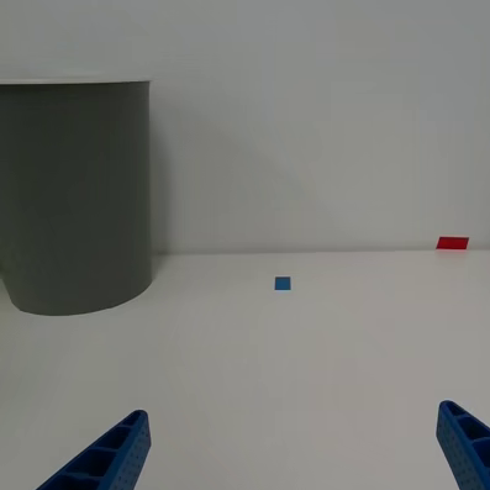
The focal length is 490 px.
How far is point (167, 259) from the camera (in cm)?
67.9
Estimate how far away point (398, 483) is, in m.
0.305
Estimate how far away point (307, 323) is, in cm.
50.1
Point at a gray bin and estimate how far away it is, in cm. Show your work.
Position in the image: (74, 198)
Opposite edges: (75, 82), (75, 312)
Span in pixels = 312 - 82 = 230 px
Actual span ~ 24.0 cm
Depth = focal length * actual span / span in pixels = 490 * 24.0 / 230 = 51.1 cm
